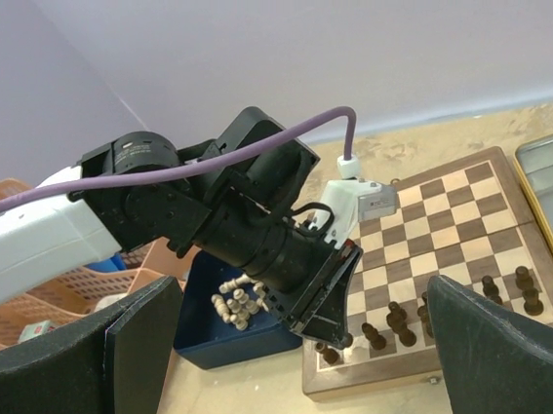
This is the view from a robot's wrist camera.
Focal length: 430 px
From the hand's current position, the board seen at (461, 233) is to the right.
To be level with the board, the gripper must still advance 9 inches.
